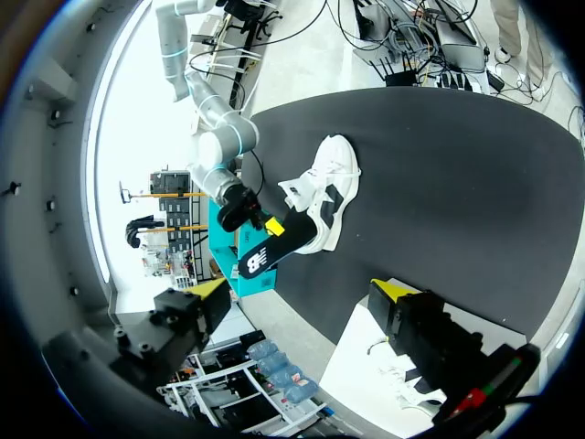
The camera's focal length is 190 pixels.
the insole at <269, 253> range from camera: 16 inches
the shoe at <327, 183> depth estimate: 16 inches
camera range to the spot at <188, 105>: 95 inches
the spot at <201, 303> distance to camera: 3 inches
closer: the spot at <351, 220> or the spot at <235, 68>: the spot at <351, 220>
